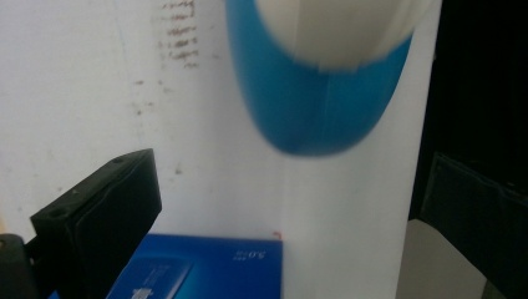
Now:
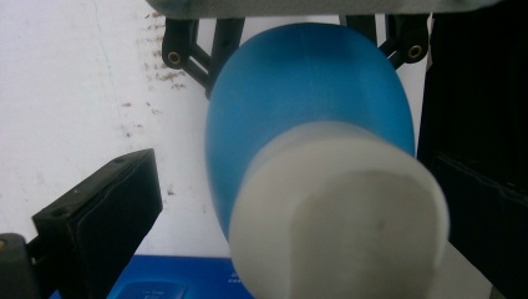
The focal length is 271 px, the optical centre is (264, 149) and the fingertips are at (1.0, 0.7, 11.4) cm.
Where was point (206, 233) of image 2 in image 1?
[212, 213]
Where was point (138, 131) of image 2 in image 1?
[149, 109]
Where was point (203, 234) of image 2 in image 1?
[209, 214]
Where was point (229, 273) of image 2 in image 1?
[234, 251]
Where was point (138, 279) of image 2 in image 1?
[145, 255]
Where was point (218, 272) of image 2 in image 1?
[223, 250]
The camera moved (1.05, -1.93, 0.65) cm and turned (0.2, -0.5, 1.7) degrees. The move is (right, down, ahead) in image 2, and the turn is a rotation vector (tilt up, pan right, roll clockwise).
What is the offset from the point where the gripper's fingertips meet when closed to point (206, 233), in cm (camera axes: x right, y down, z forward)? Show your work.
Same point in image 1: (212, 213)
Lens distortion: small
Corrected for the turn = (212, 213) rotated by (-0.2, 0.5, -1.7) degrees = (216, 215)
Shift in y = 215 - 233 = -18 px
Pixels from centre = 215 - 149 = 66 px
Depth = (focal length · move down - pixels from centre · move ahead) / shift = (271 · (-1.93) - 66 · 0.65) / (-18) = (-523.03 - 42.9) / (-18) = -565.93 / (-18) = 31.4 cm
Right of the camera = (x - centre x) · depth / focal length = (206 - 264) · 31.4 / 271 = -6.7 cm
Down from the camera = (y - centre y) · depth / focal length = (233 - 149) · 31.4 / 271 = 9.7 cm
From the fingertips = (right, down, depth) - fingertips = (-6.7, 9.7, 31.4) - (1.0, 0.7, 11.4) = (-7.7, 9.0, 20.0) cm
Would closing now pinch that exact spot? no
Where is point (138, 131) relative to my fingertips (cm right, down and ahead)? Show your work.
Same point in image 1: (149, 109)
Lens distortion: small
Corrected for the turn = (149, 109) rotated by (-0.2, 0.5, -1.7) degrees = (151, 113)
Shift in y = 113 - 131 = -18 px
Pixels from centre = 113 - 149 = -36 px
Depth = (focal length · move down - pixels from centre · move ahead) / shift = (271 · (-1.93) - (-36) · 0.65) / (-18) = (-523.03 - (-23.4)) / (-18) = -499.63 / (-18) = 27.8 cm
Right of the camera = (x - centre x) · depth / focal length = (138 - 264) · 27.8 / 271 = -12.9 cm
Down from the camera = (y - centre y) · depth / focal length = (131 - 149) · 27.8 / 271 = -1.8 cm
From the fingertips = (right, down, depth) - fingertips = (-12.9, -1.8, 27.8) - (1.0, 0.7, 11.4) = (-13.9, -2.5, 16.4) cm
Would closing now pinch that exact spot? no
